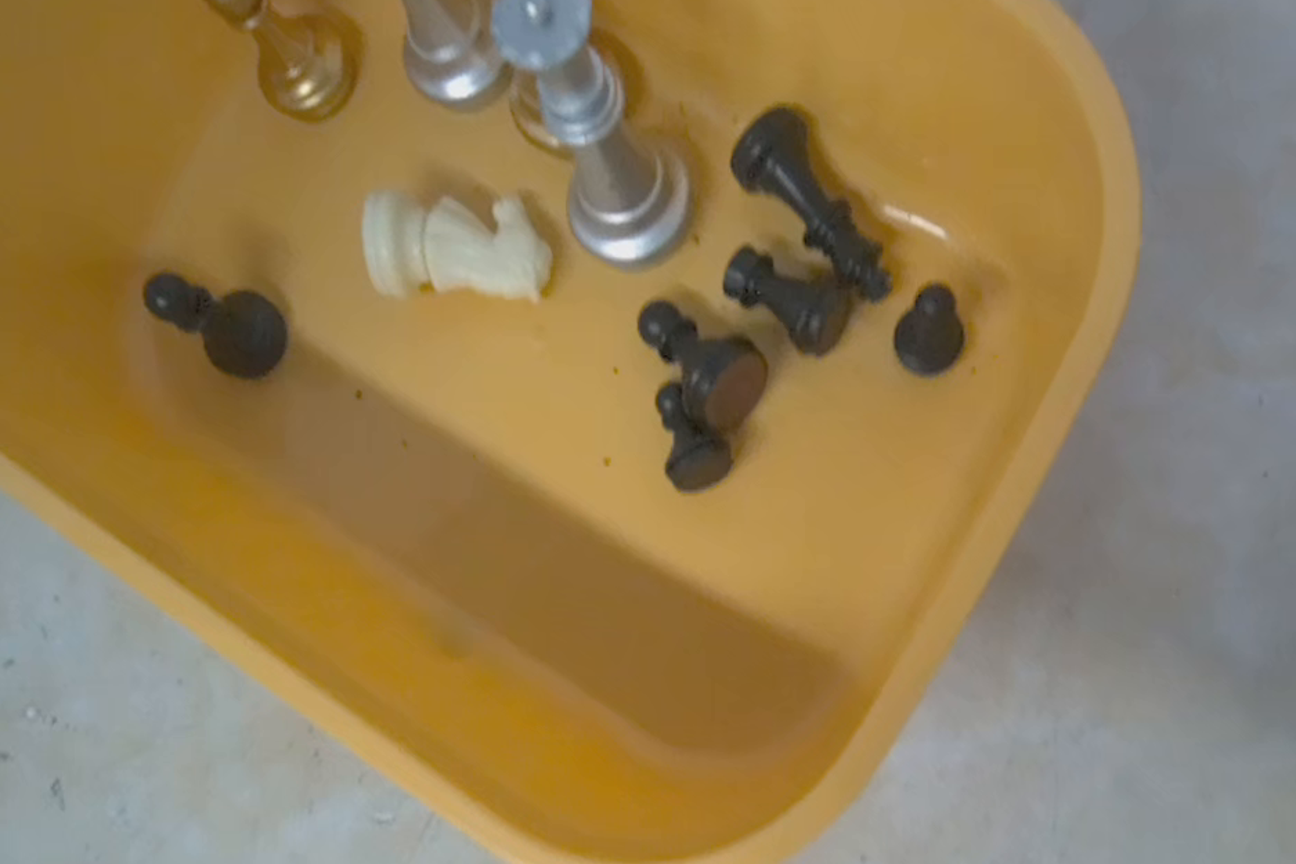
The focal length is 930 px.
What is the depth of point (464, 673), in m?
0.209
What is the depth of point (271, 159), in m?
0.250
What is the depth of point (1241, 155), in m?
0.210
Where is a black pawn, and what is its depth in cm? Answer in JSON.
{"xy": [721, 362], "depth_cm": 20.2}
